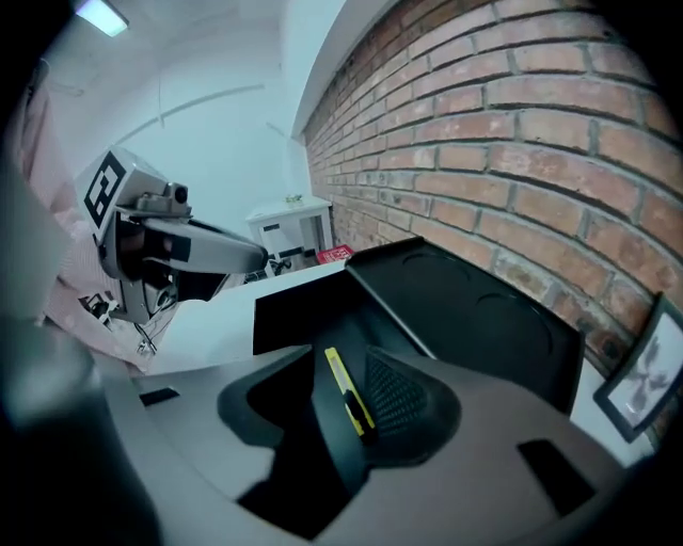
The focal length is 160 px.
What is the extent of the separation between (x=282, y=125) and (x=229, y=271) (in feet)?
6.449

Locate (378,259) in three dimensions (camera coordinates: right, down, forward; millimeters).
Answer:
(44, -13, 204)

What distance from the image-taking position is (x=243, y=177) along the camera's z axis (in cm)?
140.7

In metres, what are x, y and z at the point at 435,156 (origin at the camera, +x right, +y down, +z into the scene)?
(0.200, -0.248, 0.278)

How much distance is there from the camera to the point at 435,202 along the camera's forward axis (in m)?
0.323

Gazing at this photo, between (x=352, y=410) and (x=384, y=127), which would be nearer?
(x=352, y=410)

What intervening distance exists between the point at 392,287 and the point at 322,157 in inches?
47.04

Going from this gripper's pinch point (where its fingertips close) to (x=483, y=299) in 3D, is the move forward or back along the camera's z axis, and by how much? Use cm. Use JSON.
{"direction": "forward", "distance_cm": 1.9}

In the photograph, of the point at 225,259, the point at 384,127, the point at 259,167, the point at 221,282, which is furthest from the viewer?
the point at 259,167

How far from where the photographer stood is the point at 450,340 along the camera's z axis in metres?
0.098

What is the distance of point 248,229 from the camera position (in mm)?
1678

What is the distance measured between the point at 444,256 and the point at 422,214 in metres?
0.227

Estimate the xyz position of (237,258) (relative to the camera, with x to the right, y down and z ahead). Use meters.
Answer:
(-0.083, -0.009, 0.111)

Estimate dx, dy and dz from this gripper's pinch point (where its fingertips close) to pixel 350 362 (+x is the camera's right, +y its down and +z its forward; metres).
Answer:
(0.014, 0.047, 0.053)

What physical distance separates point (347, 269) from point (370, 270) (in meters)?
0.028

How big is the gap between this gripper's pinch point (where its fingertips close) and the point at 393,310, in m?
0.057

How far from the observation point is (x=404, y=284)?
159 mm

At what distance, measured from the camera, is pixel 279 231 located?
5.828ft

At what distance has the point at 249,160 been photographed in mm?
1345

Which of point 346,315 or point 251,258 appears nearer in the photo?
point 251,258

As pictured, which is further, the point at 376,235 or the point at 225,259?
the point at 376,235

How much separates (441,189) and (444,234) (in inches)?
3.96

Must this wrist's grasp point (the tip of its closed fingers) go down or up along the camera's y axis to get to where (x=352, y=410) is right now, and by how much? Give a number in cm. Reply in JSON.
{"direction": "down", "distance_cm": 6.6}

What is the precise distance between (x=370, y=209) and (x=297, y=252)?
4.927 feet

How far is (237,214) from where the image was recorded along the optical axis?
1.562 m

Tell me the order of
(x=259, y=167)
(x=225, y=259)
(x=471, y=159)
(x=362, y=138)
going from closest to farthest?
(x=225, y=259)
(x=471, y=159)
(x=362, y=138)
(x=259, y=167)

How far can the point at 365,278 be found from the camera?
17.2 centimetres
